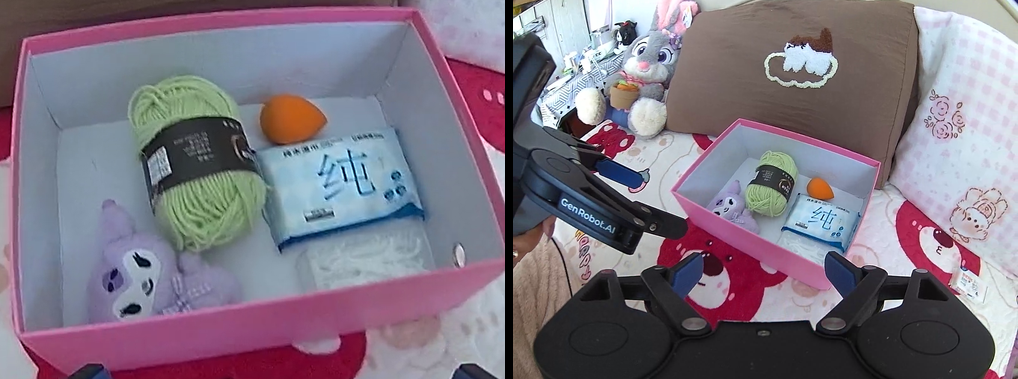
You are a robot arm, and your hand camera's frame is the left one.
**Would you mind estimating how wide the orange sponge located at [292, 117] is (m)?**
0.038

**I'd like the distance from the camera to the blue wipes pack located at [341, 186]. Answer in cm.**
41.5

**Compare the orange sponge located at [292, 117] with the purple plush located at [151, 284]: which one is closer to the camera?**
purple plush

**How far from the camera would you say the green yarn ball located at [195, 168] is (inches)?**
13.8

